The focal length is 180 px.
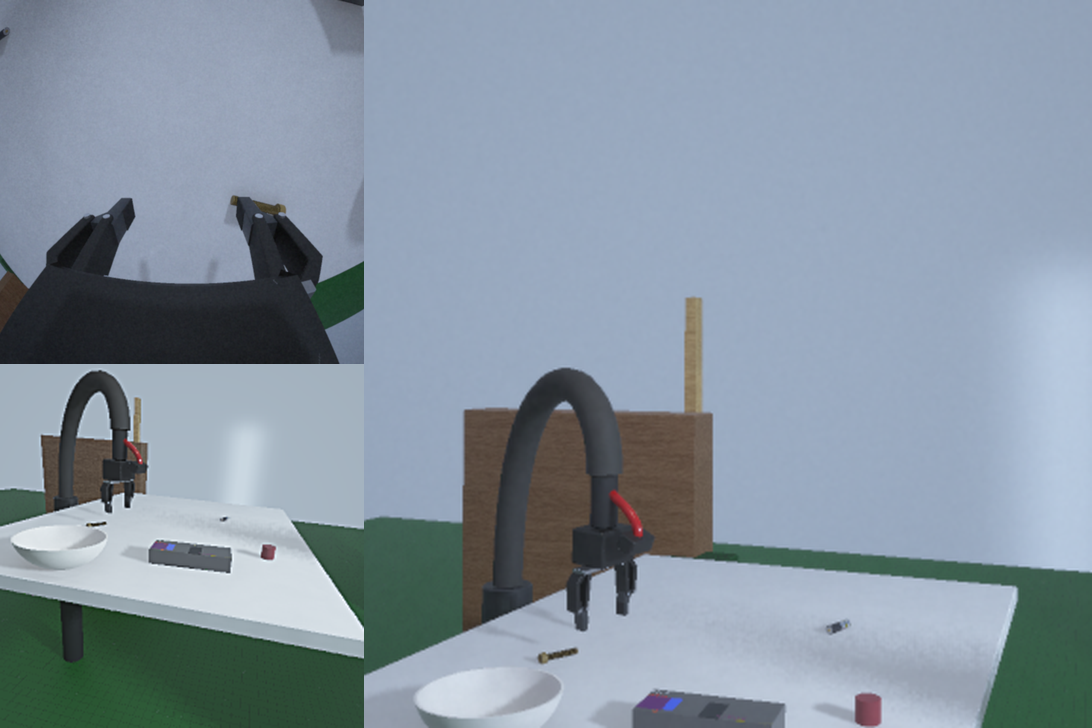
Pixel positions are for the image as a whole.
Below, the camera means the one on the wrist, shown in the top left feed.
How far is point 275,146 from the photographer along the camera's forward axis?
14.8 centimetres

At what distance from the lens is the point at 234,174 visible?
0.163 metres

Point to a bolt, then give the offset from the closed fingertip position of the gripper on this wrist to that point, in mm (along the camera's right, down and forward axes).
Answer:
(263, 206), offset (77, 5, 27)

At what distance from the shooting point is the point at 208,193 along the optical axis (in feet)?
0.569

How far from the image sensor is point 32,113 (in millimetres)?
157

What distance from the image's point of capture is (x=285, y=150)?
0.148 meters

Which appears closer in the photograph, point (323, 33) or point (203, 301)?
point (203, 301)

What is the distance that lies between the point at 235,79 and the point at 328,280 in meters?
2.171

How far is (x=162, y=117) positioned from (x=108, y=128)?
0.175ft

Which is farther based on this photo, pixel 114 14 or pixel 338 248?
pixel 338 248

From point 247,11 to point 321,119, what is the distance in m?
0.125

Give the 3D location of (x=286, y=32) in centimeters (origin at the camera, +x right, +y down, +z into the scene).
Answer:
(9.1, -13.7, 10.3)

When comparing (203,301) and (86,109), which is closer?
(203,301)

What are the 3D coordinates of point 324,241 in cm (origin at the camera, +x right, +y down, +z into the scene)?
(19.6, 8.3, 18.5)

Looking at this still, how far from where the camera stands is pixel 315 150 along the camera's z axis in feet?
0.470

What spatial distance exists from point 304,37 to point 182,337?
0.700 ft

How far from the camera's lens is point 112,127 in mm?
157

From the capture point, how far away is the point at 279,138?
0.145 metres
